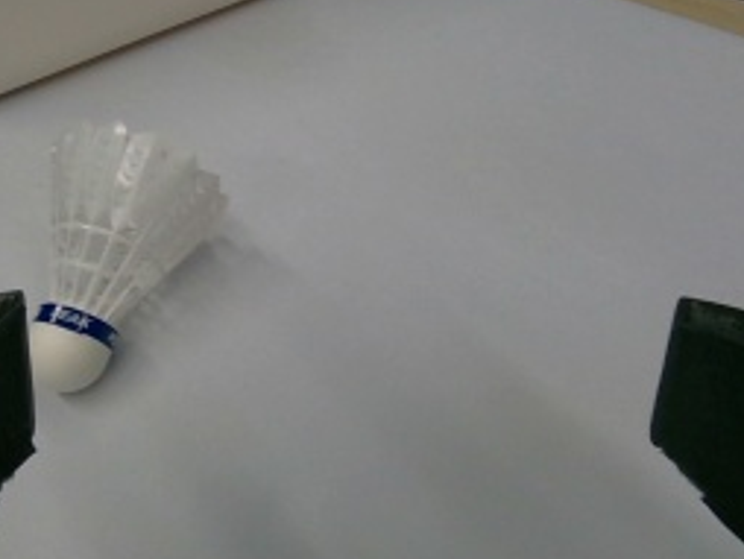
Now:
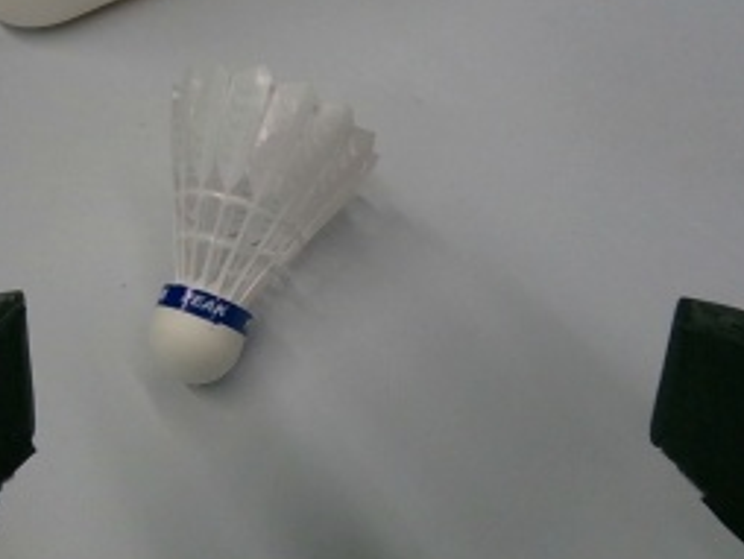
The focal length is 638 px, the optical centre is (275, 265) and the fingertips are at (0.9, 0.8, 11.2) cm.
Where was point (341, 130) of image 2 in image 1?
[187, 172]
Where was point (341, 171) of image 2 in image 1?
[190, 207]
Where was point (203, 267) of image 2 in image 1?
[71, 288]
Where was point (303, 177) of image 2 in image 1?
[155, 210]
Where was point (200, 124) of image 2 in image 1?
[70, 170]
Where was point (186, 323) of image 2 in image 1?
[55, 335]
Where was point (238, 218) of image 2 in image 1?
[101, 245]
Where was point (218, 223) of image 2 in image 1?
[84, 250]
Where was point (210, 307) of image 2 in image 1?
[76, 319]
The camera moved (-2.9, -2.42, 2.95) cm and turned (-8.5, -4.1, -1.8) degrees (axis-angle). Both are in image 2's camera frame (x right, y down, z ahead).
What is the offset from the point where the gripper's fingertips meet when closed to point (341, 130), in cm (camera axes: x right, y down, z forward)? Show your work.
Match in image 1: (187, 172)
Lens distortion: small
With the camera's turn undone = (187, 172) rotated by (8.5, 4.1, 1.8) degrees = (236, 71)
Disparity in x = 236 - 341 = -105 px
Pixels from centre = 236 - 275 = -39 px
Depth = (focal length * move right - pixels from centre * move ahead) / disparity = (638 * (-2.9) - (-39) * 2.95) / (-105) = (-1850.2 - (-115.05)) / (-105) = -1735.15 / (-105) = 16.5 cm
Right of the camera = (x - centre x) * depth / focal length = (341 - 275) * 16.5 / 638 = 1.7 cm
Down from the camera = (y - centre y) * depth / focal length = (130 - 265) * 16.5 / 638 = -3.5 cm
Offset = (right, down, depth) - fingertips = (1.7, -3.5, 16.5) - (0.9, 0.8, 11.2) = (0.8, -4.3, 5.3) cm
Between the fingers? no
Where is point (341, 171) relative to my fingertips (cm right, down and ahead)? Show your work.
Match in image 1: (190, 207)
Lens distortion: small
With the camera's turn undone = (190, 207) rotated by (8.5, 4.1, 1.8) degrees = (238, 108)
Disparity in x = 238 - 341 = -103 px
Pixels from centre = 238 - 275 = -37 px
Depth = (focal length * move right - pixels from centre * move ahead) / disparity = (638 * (-2.9) - (-37) * 2.95) / (-103) = (-1850.2 - (-109.15)) / (-103) = -1741.05 / (-103) = 16.9 cm
Right of the camera = (x - centre x) * depth / focal length = (341 - 275) * 16.9 / 638 = 1.7 cm
Down from the camera = (y - centre y) * depth / focal length = (171 - 265) * 16.9 / 638 = -2.5 cm
Offset = (right, down, depth) - fingertips = (1.7, -2.5, 16.9) - (0.9, 0.8, 11.2) = (0.8, -3.3, 5.7) cm
Between the fingers? no
